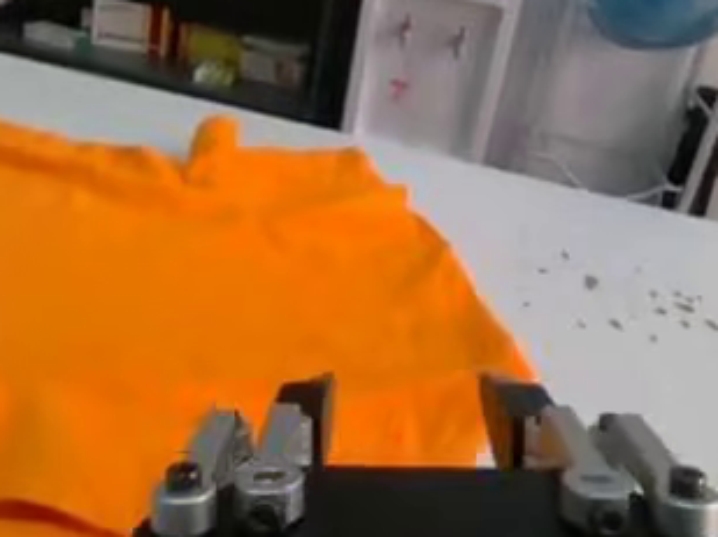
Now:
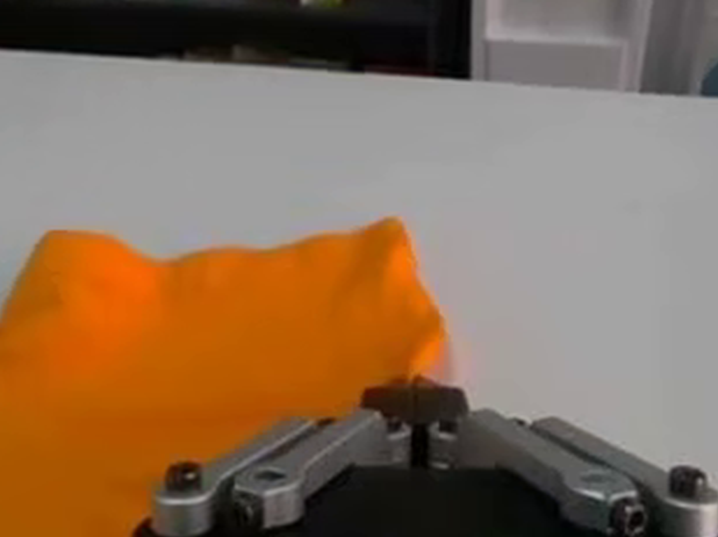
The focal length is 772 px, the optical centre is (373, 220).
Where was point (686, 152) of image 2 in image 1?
[485, 193]
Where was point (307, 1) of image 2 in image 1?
[199, 80]
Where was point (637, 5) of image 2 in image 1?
[476, 135]
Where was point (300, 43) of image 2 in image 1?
hidden
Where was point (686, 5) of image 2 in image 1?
[515, 146]
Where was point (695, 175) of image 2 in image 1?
[488, 205]
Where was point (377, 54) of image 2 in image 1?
hidden
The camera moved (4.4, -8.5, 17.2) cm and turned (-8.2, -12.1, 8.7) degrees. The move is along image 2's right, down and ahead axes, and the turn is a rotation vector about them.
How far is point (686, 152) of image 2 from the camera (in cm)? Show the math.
Same point in image 1: (485, 193)
Lens distortion: small
With the camera's turn undone = (485, 193) rotated by (8.2, 12.1, -8.7) degrees = (648, 45)
Parallax in y = 45 - 152 = -107 px
Pixels from centre = 45 - 220 = -175 px
Depth = (focal length * move down - pixels from centre * move ahead) / parallax = (772 * (-8.5) - (-175) * 17.2) / (-107) = (-6562 - (-3010)) / (-107) = -3552 / (-107) = 33.2 cm
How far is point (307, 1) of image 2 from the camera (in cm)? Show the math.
Same point in image 1: (199, 80)
Lens distortion: small
With the camera's turn undone = (199, 80) rotated by (8.2, 12.1, -8.7) degrees = (334, -16)
Parallax in x = 334 - 307 = 27 px
Pixels from centre = 334 - 373 = -39 px
Depth = (focal length * move right - pixels from centre * move ahead) / parallax = (772 * 4.4 - (-39) * 17.2) / 27 = (3396.8 - (-670.8)) / 27 = 4067.6 / 27 = 150.7 cm
